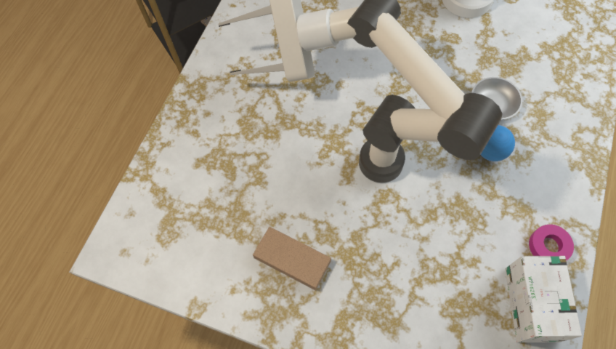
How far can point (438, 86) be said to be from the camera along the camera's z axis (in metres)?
0.735

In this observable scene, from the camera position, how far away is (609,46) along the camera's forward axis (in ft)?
3.516

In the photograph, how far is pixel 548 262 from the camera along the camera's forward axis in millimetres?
809

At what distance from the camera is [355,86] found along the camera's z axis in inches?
41.21

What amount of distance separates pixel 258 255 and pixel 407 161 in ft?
1.088

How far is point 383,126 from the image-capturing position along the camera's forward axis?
80.0cm

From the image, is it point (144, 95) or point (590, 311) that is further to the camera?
point (144, 95)

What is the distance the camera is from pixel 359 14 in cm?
82.7

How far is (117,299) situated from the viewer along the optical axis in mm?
1513

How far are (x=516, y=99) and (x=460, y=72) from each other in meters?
0.123

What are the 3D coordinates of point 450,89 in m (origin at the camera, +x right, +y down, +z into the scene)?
(0.201, -0.121, 0.728)

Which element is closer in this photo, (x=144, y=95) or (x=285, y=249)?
(x=285, y=249)

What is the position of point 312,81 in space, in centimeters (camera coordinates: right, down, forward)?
(1.0, -18.9, 105.4)

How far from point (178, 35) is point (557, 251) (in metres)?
1.500

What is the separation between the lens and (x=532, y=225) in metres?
0.917

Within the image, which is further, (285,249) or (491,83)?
(491,83)

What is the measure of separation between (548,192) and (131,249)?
76.2 centimetres
